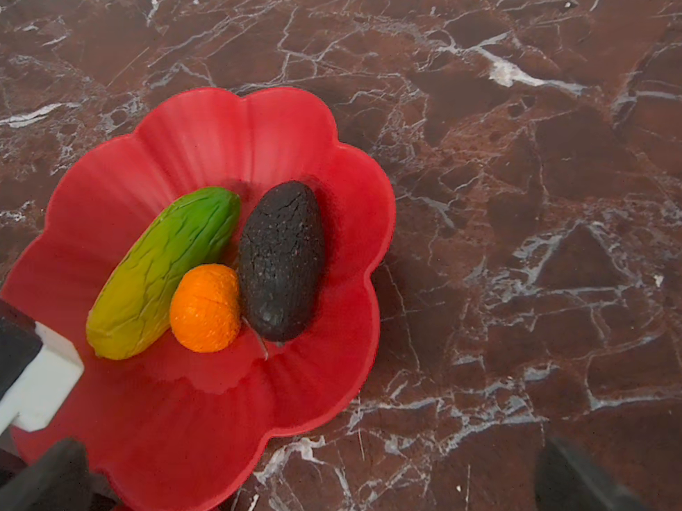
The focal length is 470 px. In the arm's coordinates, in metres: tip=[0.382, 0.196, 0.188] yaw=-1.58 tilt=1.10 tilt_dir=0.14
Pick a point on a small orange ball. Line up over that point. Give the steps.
Small orange ball: at (206, 306)
Going straight down, the gripper lands at: (398, 508)
Offset right in the image: about -0.095 m
Offset up in the image: about 0.093 m
Image right, in the arm's axes = (cos(yaw), sin(yaw)) = (cos(-1.58), sin(-1.58)) = (-0.009, -1.000)
Image up, in the arm's axes = (-sin(yaw), cos(yaw)) = (1.000, -0.009)
Move = offset right * image right + offset up * image up = -0.095 * (-0.009, -1.000) + 0.093 * (1.000, -0.009) = (0.094, 0.094) m
Goal = tip + move = (0.382, 0.196) + (0.094, 0.094) = (0.476, 0.290) m
Distance to move = sqrt(0.094^2 + 0.094^2) = 0.133 m
Lined up before moving (within 0.02 m)? 0.133 >= 0.02, so no
